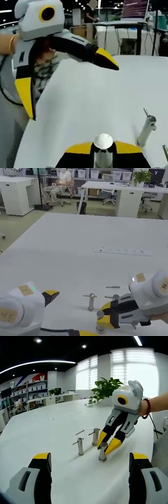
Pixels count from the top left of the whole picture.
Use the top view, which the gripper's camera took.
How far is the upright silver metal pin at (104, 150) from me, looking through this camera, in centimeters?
9.5 centimeters.
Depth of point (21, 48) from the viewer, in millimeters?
150 millimeters.
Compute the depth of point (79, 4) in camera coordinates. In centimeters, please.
452.3 centimeters.
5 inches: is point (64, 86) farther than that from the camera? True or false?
True.
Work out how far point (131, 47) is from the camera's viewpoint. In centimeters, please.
204.3 centimeters.
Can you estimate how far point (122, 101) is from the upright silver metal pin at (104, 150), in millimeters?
162 millimeters.
